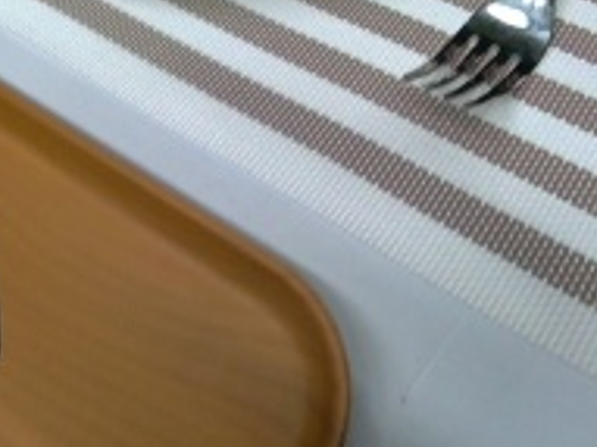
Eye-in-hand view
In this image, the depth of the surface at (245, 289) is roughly 15.9 centimeters.
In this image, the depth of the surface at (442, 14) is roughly 20.5 centimeters.
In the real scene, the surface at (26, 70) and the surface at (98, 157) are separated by 5.6 centimeters, point to point.
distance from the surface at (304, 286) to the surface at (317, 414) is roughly 2.7 centimeters
